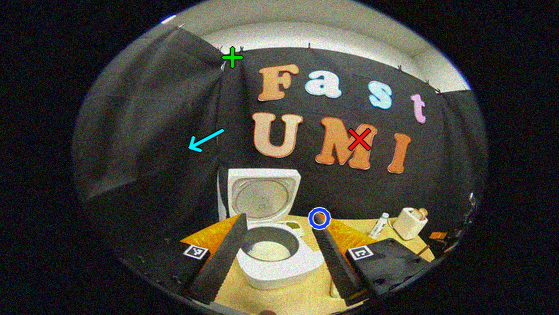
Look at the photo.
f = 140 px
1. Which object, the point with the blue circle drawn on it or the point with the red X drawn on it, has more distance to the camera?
It would be the point with the red X drawn on it.
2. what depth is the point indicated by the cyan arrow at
Maybe 0.679 m.
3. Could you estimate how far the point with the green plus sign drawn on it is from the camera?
0.851 m.
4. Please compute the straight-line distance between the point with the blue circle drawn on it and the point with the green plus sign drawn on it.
Around 1.346 m, point to point.
